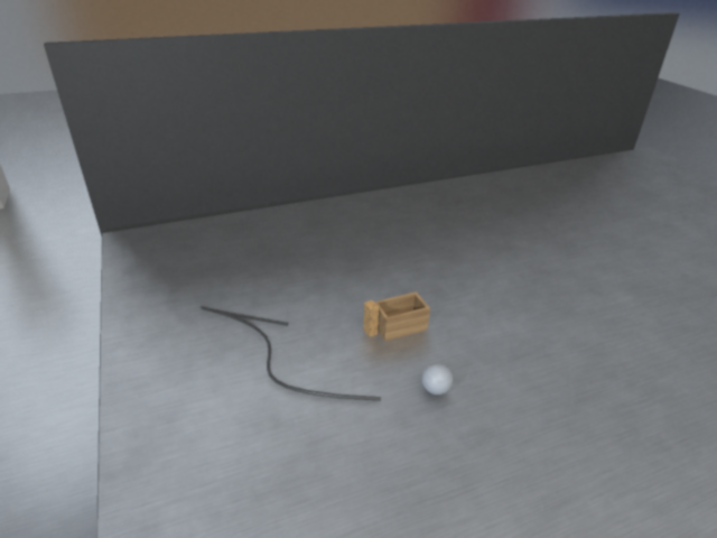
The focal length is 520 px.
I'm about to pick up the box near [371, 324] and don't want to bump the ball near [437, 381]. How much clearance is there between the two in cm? 11
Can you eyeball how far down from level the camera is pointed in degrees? 34
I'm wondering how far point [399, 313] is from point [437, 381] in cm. 17
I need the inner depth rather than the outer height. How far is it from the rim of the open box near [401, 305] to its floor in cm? 4
